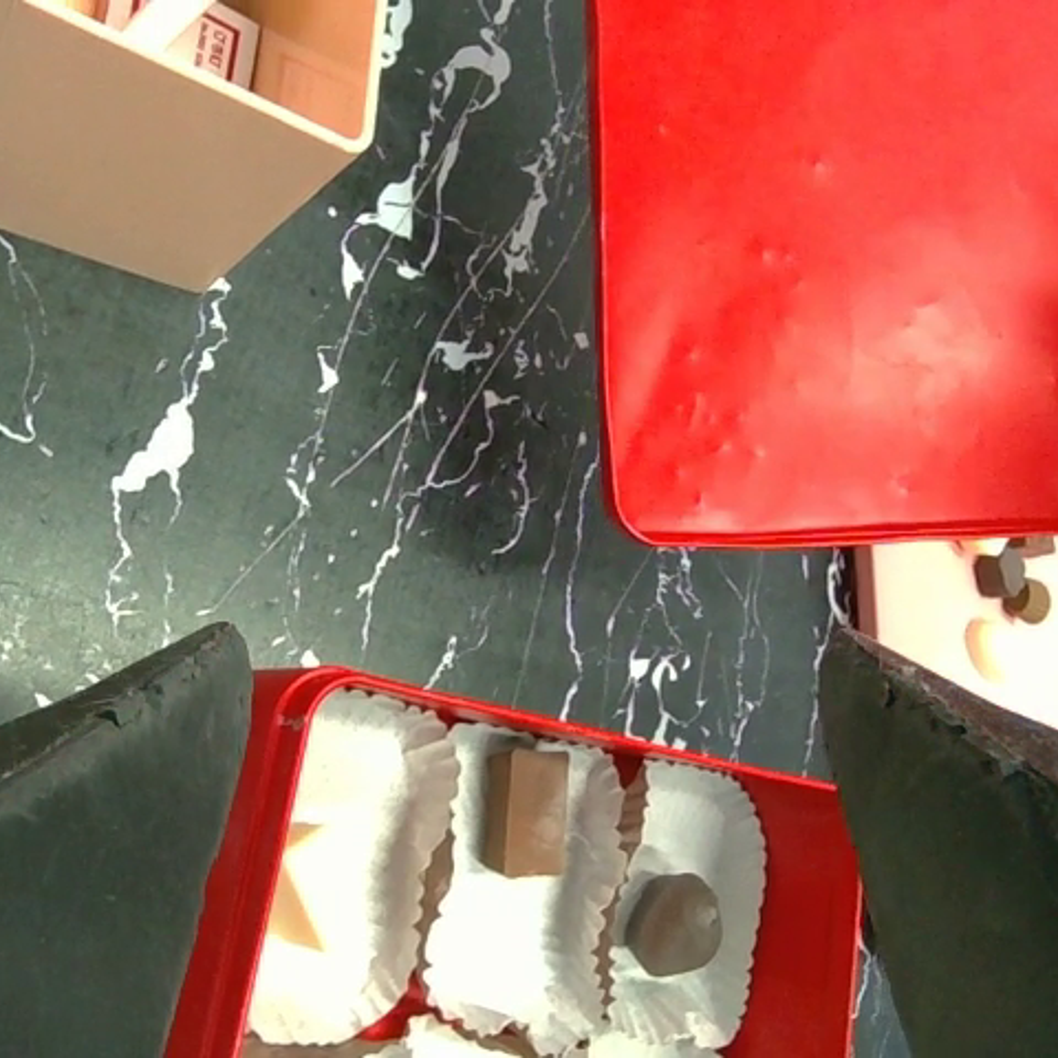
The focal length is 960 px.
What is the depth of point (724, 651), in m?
0.366
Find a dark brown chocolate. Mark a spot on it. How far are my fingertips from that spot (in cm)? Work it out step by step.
Where the fingertips would meet: at (532, 652), depth ≈ 14.9 cm
Dark brown chocolate: at (671, 935), depth ≈ 30.2 cm
Ahead = object depth − fingertip depth = 30.2 − 14.9 = 15.3 cm
Right of the fingertips ≈ 4.2 cm
Down from the fingertips ≈ 10.8 cm
Straight-line distance = √(ahead² + right² + down²) = √(15.3² + 4.2² + 10.8²) = 19.2 cm
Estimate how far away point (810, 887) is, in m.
0.313
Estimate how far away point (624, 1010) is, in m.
0.289
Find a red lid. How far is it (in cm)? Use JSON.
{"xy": [918, 177], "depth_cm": 27.5}
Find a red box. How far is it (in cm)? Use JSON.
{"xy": [801, 1003], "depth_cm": 30.2}
